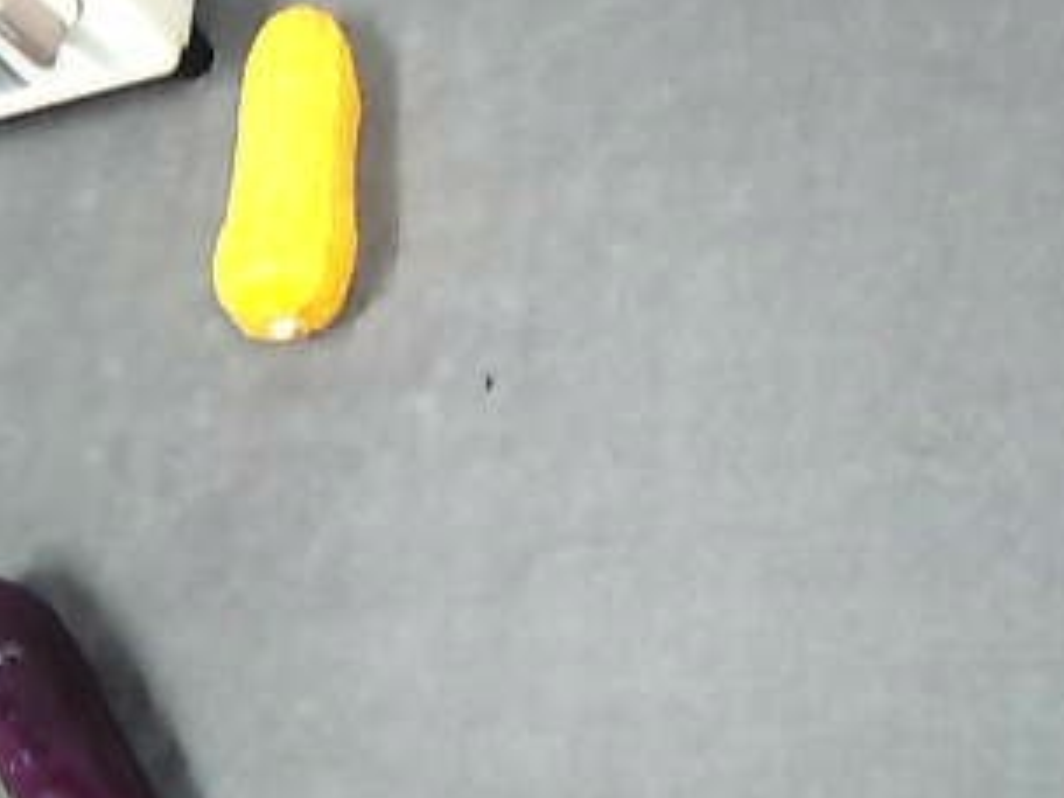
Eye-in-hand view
**Question:** I'm about to grab the yellow corn-like cob. How wide is it?
Options: 18.1 centimeters | 4.2 centimeters | 8.7 centimeters | 37.5 centimeters
**Answer:** 4.2 centimeters

**Question:** Please compute the straight-line distance between the dark grey tabletop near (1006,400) and the purple eggplant near (50,782).
Options: 51.7 centimeters | 30.2 centimeters | 17.6 centimeters
**Answer:** 30.2 centimeters

**Question:** For this photo, is the yellow corn-like cob or the dark grey tabletop closer to the camera?
Options: the yellow corn-like cob | the dark grey tabletop
**Answer:** the dark grey tabletop

